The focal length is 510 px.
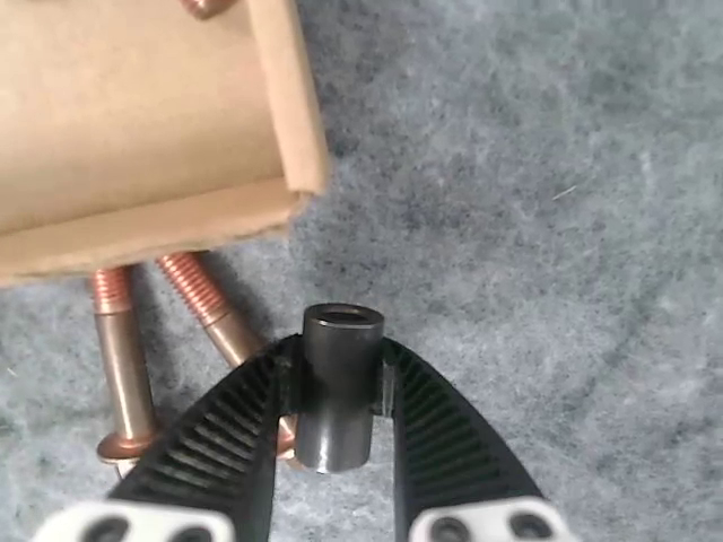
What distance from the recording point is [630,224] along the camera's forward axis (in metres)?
0.12

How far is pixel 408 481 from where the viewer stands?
0.09 meters

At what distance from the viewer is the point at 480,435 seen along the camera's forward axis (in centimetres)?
9.5

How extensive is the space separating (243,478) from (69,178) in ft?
0.29

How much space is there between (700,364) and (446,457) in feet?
0.29

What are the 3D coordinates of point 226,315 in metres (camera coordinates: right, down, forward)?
(-0.033, 0.012, 0.129)

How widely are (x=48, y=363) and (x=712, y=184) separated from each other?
181 millimetres

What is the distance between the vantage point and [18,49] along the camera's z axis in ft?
0.39

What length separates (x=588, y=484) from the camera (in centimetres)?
14.9

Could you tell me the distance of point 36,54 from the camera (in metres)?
0.12

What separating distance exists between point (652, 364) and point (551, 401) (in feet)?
0.09

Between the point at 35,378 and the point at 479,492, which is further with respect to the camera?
the point at 35,378

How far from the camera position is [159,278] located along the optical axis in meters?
0.14

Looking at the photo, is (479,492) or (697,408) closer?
(479,492)

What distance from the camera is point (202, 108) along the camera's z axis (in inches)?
4.76

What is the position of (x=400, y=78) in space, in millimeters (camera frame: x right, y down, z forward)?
(10, -44, 118)

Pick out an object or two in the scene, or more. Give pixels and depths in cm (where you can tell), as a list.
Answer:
- box (148, 216)
- sleeve (340, 419): 11.5 cm
